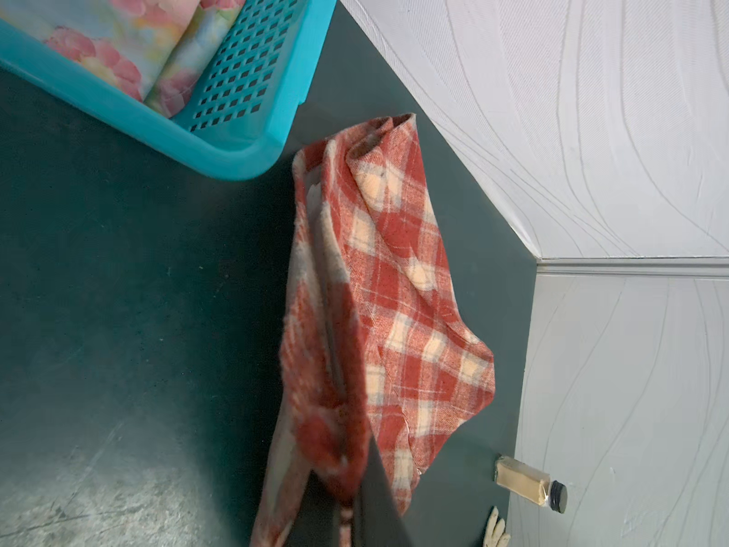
- I'd like to know how much farther pixel (x=481, y=217) is than pixel (x=341, y=38) from where the camera is.
- 23.8 centimetres.
- pixel (x=625, y=327) further from lens than pixel (x=182, y=311)
Write 1 for yes and 0 for no.
- 1
- Between pixel (x=139, y=236) and pixel (x=341, y=38), how far is it?
- 28.2 centimetres.
- closer to camera: pixel (x=107, y=473) or pixel (x=654, y=42)?
- Pixel (x=107, y=473).
- Give the depth of pixel (x=139, y=236) relative to the camera.
- 20.1 centimetres.
